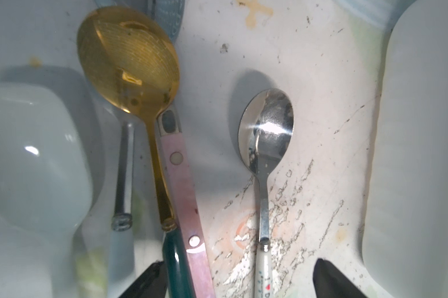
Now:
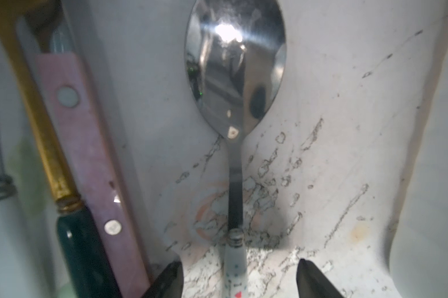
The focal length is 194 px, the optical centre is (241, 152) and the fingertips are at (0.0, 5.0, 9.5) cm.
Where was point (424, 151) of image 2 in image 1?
[374, 176]
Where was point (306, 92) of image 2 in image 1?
[303, 144]
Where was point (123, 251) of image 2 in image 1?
[199, 258]
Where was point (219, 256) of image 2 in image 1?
[250, 261]
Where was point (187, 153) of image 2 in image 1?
[232, 188]
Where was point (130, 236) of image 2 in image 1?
[204, 247]
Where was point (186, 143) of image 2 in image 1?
[232, 181]
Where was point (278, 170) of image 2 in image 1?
[288, 195]
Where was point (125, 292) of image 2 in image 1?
[197, 289]
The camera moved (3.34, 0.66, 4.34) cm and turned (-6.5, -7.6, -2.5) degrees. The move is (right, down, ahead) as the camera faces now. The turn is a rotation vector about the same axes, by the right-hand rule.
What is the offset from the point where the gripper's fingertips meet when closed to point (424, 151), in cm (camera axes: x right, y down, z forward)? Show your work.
Match in image 1: (374, 176)
Lens distortion: small, but non-square pixels can throw off triangulation
Estimated depth ≈ 9.7 cm
Right of the camera = (x − centre x) × depth / focal length = (424 − 241) × 9.7 / 194 = 9.2 cm
Down from the camera = (y − centre y) × depth / focal length = (151 − 152) × 9.7 / 194 = 0.0 cm
From the fingertips = (right, down, depth) − fingertips = (9.2, 0.0, 9.7) − (0.0, 5.0, 9.5) = (9.2, -5.0, 0.2) cm
Would closing now pinch that exact spot? no
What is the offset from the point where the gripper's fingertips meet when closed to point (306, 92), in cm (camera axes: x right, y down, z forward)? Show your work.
Match in image 1: (303, 144)
Lens distortion: small, but non-square pixels can throw off triangulation
Estimated depth ≈ 8.6 cm
Right of the camera ≈ 2.9 cm
Down from the camera ≈ -2.5 cm
From the fingertips = (right, down, depth) − fingertips = (2.9, -2.5, 8.6) − (0.0, 5.0, 9.5) = (2.9, -7.5, -0.9) cm
Would closing now pinch that exact spot? no
